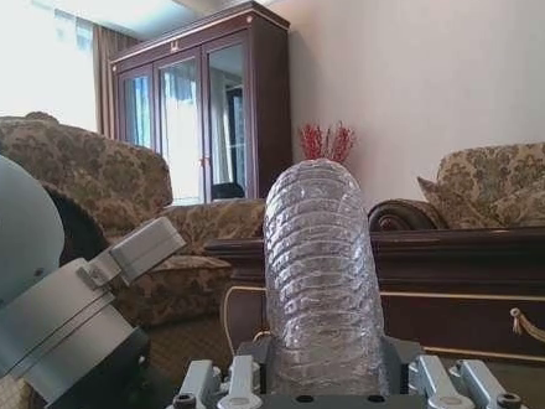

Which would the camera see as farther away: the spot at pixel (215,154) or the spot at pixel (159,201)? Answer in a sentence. The spot at pixel (215,154), it's more distant.
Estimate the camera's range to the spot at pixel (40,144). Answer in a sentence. Its depth is about 1.86 m.
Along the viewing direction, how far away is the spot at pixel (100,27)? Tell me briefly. Approximately 4.12 m.
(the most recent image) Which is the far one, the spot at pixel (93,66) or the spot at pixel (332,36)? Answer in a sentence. The more distant is the spot at pixel (93,66).
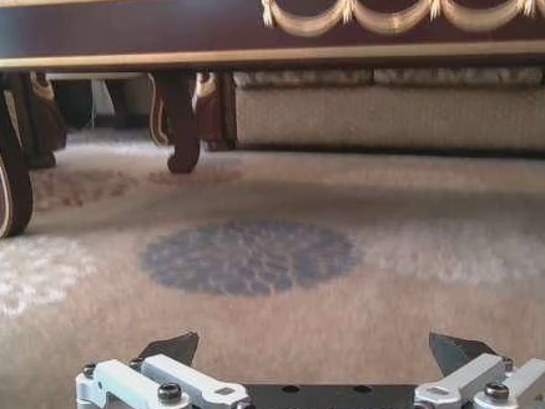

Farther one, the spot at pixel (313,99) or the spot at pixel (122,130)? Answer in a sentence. That's the spot at pixel (122,130).
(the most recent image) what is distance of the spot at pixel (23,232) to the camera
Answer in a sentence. I'd estimate 0.96 m.
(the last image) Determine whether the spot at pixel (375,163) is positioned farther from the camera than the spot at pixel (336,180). Yes.
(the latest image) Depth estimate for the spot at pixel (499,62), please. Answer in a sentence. I'd say 0.63 m.
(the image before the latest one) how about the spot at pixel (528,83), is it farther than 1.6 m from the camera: Yes.
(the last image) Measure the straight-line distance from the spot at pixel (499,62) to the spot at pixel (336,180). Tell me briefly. Roughly 0.78 m in a straight line.
